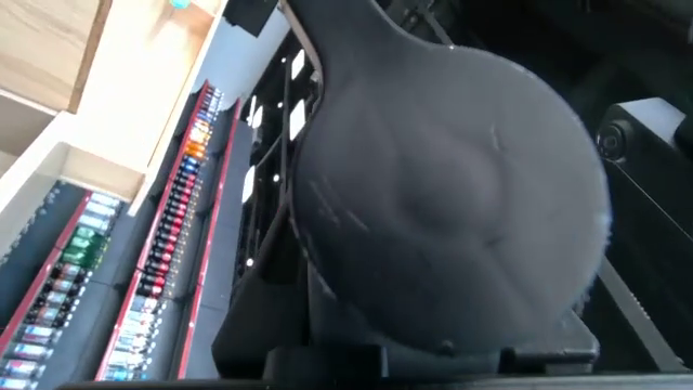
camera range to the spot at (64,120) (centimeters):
66.5
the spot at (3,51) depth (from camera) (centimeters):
59.7
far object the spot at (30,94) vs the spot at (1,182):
spot at (30,94)
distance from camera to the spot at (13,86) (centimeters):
63.4
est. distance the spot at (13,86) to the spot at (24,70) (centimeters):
4.1
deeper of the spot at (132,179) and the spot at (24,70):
spot at (132,179)
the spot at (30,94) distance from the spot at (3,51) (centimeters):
7.8
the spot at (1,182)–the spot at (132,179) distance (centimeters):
30.8
